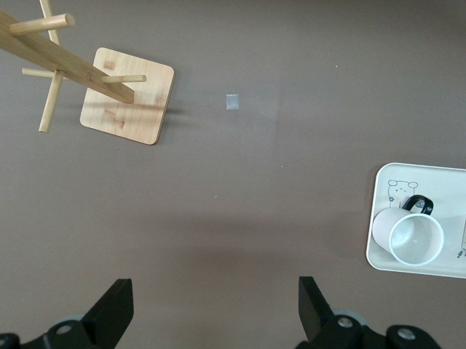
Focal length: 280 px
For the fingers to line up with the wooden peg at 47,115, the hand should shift 211 millimeters left.
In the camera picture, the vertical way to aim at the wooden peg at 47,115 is up.
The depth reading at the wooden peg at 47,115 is 330 millimeters.
